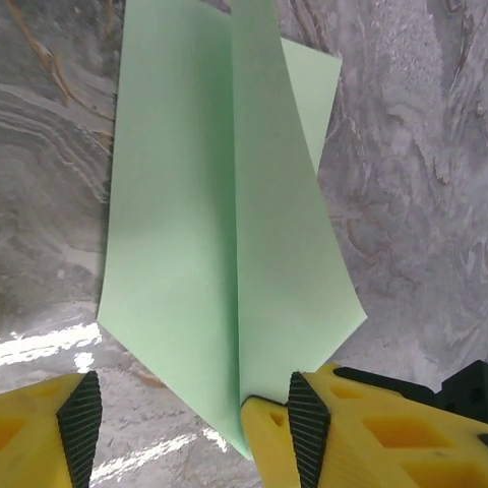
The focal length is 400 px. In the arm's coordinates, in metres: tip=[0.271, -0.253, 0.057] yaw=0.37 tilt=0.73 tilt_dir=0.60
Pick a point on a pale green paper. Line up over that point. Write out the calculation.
Pale green paper: pixel (169, 305)
Spot straight below the gripper: (103, 327)
Offset right in the picture: about 0.025 m
Offset up in the picture: about -0.001 m
Picture right, in the arm's axes = (cos(yaw), sin(yaw)) = (cos(0.37), sin(0.37)) = (0.932, 0.362)
Picture up, in the arm's axes = (-sin(yaw), cos(yaw)) = (-0.362, 0.932)
Move = offset right * picture right + offset up * picture up = 0.025 * (0.932, 0.362) + (-0.001) * (-0.362, 0.932) = (0.024, 0.008) m
Goal = tip + move = (0.271, -0.253) + (0.024, 0.008) = (0.295, -0.245) m
Distance to move = sqrt(0.024^2 + 0.008^2) = 0.025 m
Lined up before the move (within 0.02 m)? 0.025 >= 0.02, so no
